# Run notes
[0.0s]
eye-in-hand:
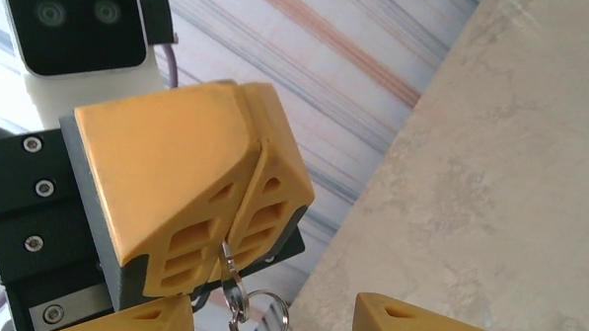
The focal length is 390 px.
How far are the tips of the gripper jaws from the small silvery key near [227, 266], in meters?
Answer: 0.016 meters
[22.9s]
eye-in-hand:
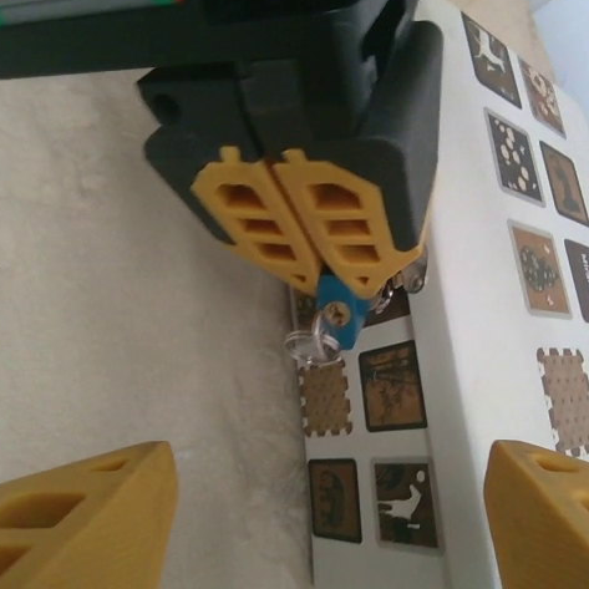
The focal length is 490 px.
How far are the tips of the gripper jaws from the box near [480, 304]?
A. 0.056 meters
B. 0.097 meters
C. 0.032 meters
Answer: B
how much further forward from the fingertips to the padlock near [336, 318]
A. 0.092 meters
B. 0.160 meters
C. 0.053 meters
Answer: C
